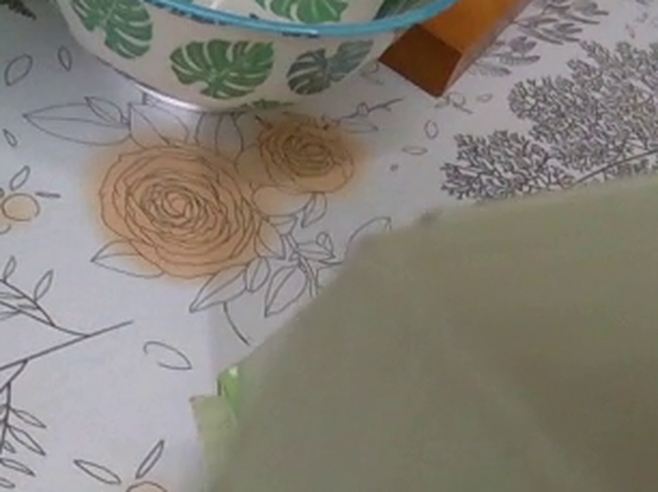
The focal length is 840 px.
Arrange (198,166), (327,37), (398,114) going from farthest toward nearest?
(398,114)
(198,166)
(327,37)

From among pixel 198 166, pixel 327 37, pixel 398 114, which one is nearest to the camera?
pixel 327 37

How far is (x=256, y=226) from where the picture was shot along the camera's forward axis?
0.209 metres

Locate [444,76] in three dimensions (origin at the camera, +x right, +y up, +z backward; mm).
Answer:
(34, 51, -262)

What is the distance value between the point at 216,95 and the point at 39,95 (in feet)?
0.166

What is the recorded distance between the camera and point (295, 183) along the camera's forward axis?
0.732 ft

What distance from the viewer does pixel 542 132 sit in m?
0.273

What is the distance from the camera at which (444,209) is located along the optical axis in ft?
0.772

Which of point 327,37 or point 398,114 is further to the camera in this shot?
point 398,114

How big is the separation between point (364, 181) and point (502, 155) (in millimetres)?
51

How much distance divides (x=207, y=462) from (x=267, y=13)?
0.449 feet

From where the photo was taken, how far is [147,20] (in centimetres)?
17.3

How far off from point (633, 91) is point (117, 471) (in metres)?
0.231

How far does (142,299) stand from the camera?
18.5cm

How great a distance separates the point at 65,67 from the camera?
22.3 centimetres

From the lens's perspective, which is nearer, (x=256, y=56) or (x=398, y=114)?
(x=256, y=56)

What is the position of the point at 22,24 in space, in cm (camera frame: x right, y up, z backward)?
(-8.2, 5.9, -22.7)

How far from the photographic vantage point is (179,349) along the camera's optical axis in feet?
0.588

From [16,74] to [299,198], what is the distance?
0.079 metres

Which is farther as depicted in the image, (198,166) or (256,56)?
(198,166)

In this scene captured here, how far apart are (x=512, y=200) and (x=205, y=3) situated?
0.103 meters

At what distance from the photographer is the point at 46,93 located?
21.5cm

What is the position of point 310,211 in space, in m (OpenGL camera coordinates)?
(-0.005, 0.008, -0.218)
